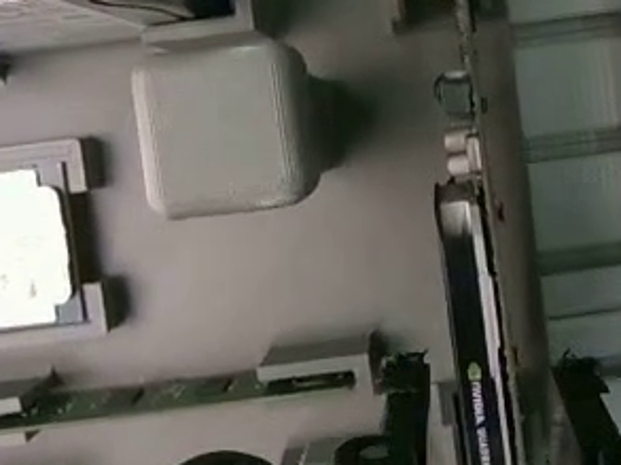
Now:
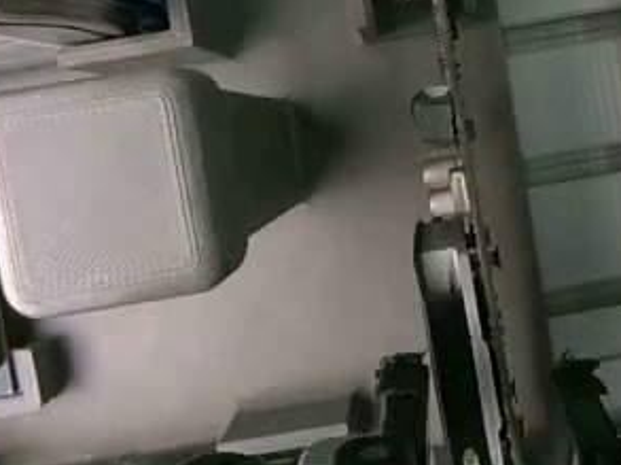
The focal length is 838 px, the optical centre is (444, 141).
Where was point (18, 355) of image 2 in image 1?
[88, 288]
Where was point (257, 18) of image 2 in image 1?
[301, 8]
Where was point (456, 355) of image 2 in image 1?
[465, 286]
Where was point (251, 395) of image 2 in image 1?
[284, 332]
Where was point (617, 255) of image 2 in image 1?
[602, 224]
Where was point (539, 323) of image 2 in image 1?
[533, 280]
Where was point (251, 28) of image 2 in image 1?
[294, 17]
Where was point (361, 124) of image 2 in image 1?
[387, 103]
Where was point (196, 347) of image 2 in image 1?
[238, 288]
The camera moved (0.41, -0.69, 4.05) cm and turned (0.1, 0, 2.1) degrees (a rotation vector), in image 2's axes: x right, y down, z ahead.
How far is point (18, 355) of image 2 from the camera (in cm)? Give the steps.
Same point in image 1: (88, 288)
Lens distortion: small
Without the rotation = (88, 288) rotated by (-0.1, 0, -2.1) degrees = (94, 302)
Disparity in x = 94 − 18 = 76 px
Pixels from centre = 94 − 444 = -350 px
Depth = (focal length × move right − pixels from centre × move ahead) / disparity = (838 × 0.41 − (-350) × 4.05) / 76 = (343.58 − (-1417.5)) / 76 = 1761.08 / 76 = 23.2 cm
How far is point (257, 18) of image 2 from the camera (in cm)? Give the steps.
Same point in image 1: (301, 8)
Lens distortion: small
Without the rotation = (301, 8) rotated by (-0.1, 0, -2.1) degrees = (296, 15)
Disparity in x = 296 − 257 = 39 px
Pixels from centre = 296 − 444 = -148 px
Depth = (focal length × move right − pixels from centre × move ahead) / disparity = (838 × 0.41 − (-148) × 4.05) / 39 = (343.58 − (-599.4)) / 39 = 942.98 / 39 = 24.2 cm
